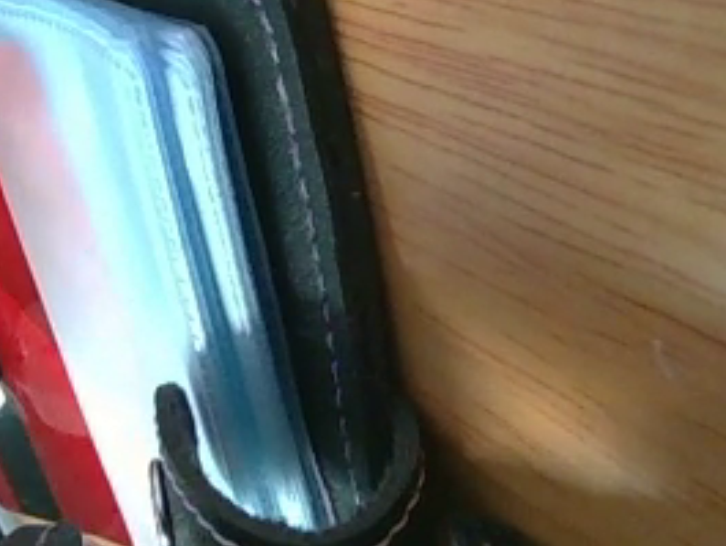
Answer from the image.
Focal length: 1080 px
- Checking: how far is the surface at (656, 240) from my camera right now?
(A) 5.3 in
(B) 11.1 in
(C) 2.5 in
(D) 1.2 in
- (C) 2.5 in
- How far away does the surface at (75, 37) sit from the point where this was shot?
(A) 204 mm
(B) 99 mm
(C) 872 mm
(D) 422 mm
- (B) 99 mm
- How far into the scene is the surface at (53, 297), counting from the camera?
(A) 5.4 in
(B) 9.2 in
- (A) 5.4 in
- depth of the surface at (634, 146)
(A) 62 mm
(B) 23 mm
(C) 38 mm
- (A) 62 mm
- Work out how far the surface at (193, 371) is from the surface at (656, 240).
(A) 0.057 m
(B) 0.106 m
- (A) 0.057 m
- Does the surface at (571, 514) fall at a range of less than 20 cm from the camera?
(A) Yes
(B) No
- (A) Yes
